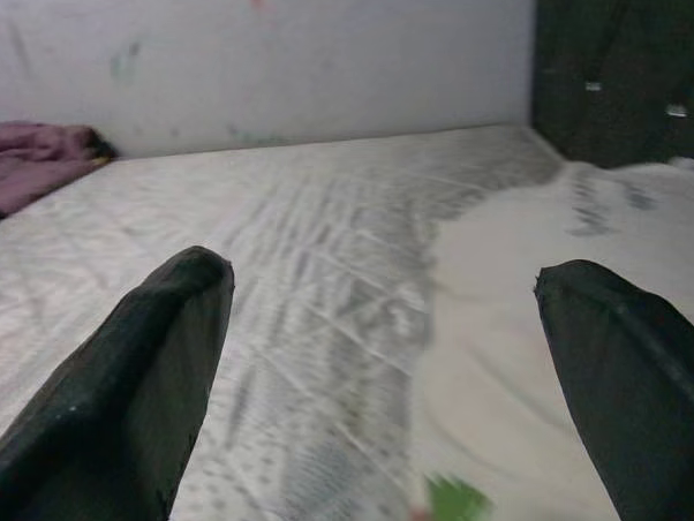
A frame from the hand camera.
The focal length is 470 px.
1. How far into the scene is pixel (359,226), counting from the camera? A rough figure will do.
84 cm
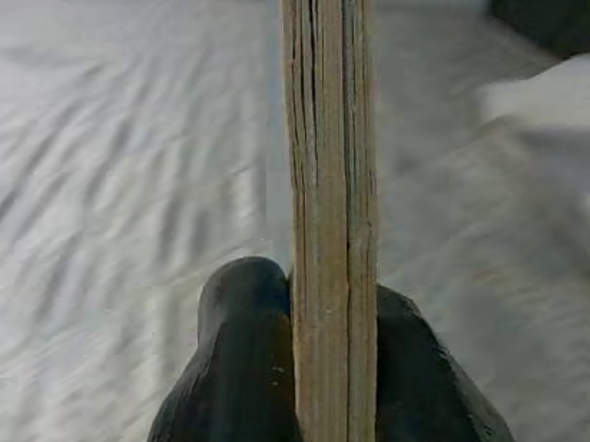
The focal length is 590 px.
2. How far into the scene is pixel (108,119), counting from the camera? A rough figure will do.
67 cm
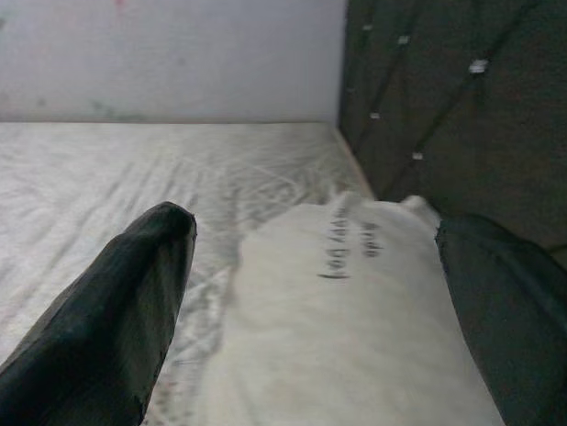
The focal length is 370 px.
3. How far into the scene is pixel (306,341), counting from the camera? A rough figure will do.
36 cm
